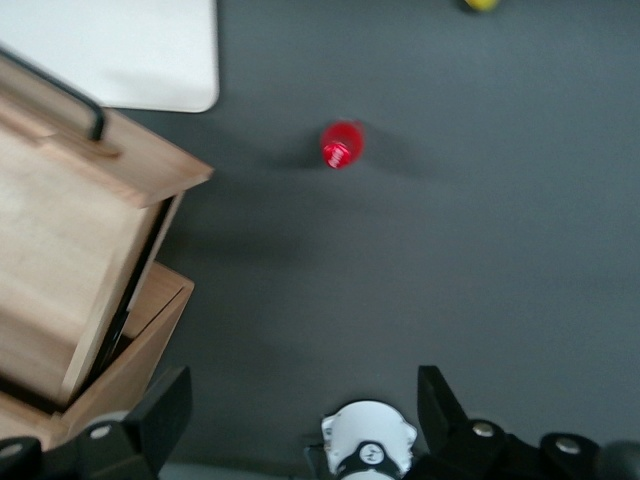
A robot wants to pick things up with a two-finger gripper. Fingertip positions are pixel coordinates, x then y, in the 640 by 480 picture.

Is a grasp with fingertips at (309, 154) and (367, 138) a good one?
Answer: Yes

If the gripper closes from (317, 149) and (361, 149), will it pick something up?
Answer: Yes

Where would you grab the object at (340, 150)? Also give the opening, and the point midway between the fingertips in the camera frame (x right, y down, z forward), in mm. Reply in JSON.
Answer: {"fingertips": [[316, 140], [363, 149]], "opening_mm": 55, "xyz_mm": [18, -110, 443]}

